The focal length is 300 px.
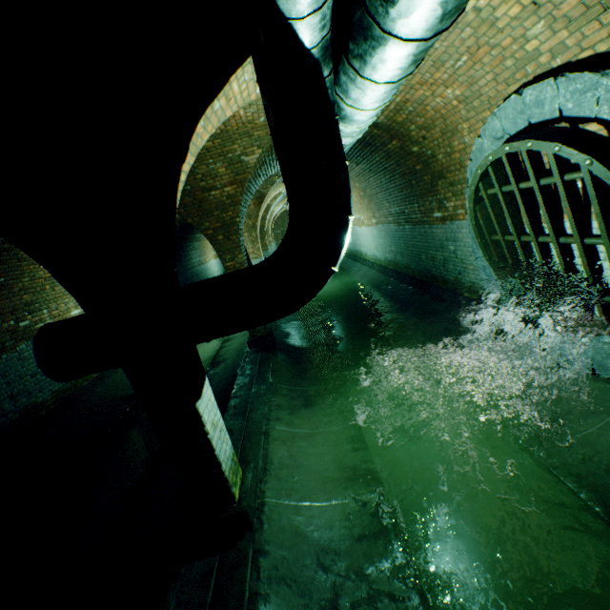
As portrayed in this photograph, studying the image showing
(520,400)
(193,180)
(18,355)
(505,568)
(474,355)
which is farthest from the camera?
(18,355)

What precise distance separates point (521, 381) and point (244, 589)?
13.8 feet

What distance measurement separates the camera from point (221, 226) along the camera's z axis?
691 centimetres

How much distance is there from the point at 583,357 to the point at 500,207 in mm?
2202

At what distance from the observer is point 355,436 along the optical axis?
4.30 m

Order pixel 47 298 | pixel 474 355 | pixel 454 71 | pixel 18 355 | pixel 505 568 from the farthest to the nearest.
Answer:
pixel 47 298 → pixel 18 355 → pixel 474 355 → pixel 454 71 → pixel 505 568

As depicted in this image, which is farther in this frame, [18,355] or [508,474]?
[18,355]

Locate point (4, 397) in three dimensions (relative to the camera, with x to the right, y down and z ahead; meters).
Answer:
(-5.90, 1.82, 5.98)

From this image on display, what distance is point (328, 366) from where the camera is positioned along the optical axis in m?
6.52

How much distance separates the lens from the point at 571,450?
10.5 feet

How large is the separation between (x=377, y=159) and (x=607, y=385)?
6.50 meters

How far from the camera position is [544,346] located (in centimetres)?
433

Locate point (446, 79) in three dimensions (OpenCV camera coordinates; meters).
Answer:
(1.84, -2.93, 3.96)

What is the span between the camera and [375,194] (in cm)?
1018

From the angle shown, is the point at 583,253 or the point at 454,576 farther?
the point at 583,253

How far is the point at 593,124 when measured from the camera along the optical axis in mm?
3055

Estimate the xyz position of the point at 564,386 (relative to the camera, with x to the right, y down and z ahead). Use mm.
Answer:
(3308, 1038, 3885)

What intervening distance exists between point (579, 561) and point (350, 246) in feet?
53.1

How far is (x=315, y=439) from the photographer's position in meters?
4.35

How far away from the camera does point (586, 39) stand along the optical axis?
8.59ft

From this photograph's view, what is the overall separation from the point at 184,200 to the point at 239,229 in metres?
1.33

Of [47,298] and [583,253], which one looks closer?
[583,253]

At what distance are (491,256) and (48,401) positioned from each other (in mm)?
9481
